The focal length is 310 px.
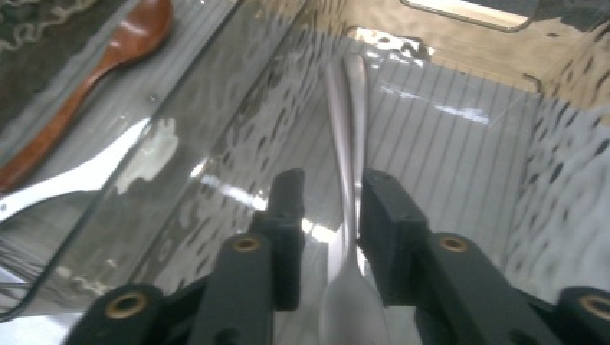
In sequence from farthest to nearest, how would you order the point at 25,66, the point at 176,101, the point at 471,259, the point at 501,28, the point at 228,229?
1. the point at 25,66
2. the point at 501,28
3. the point at 228,229
4. the point at 176,101
5. the point at 471,259

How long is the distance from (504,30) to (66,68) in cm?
32.1

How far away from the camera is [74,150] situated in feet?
0.724

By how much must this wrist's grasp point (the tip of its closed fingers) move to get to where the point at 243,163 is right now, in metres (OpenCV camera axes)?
(-0.041, -0.012, 0.051)

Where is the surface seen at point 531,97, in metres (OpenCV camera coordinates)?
(0.159, -0.053, 0.218)

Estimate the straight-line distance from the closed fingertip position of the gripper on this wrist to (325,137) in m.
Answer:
0.107

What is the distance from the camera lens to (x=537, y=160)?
185mm

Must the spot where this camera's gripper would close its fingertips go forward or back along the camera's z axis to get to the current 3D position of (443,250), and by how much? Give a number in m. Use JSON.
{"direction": "back", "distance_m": 0.045}

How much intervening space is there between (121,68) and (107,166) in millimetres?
90

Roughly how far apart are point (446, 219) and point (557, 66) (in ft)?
0.416

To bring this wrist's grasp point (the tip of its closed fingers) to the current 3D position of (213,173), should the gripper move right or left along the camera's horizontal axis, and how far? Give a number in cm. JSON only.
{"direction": "left", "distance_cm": 4.9}

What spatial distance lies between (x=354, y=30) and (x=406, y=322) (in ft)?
0.683

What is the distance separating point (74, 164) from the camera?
0.710ft

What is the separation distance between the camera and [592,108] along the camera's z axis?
152mm

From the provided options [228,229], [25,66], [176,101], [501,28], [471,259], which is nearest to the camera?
[471,259]

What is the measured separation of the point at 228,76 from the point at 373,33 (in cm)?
12.8

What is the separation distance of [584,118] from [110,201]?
8.89 inches

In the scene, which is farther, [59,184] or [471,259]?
[59,184]

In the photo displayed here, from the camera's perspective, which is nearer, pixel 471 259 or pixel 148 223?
pixel 471 259

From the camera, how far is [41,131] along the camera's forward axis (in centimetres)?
21.9

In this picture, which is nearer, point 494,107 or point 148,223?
point 148,223

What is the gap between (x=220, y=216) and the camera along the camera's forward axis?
16.1 cm

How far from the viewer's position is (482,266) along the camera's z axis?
0.062 metres

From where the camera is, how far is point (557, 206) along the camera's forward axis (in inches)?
5.87

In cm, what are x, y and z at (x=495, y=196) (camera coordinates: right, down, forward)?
(11.8, 1.5, 19.2)

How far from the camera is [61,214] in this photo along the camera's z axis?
0.666 ft

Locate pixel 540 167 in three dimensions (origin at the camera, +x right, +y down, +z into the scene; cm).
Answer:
(13.6, -0.3, 17.9)
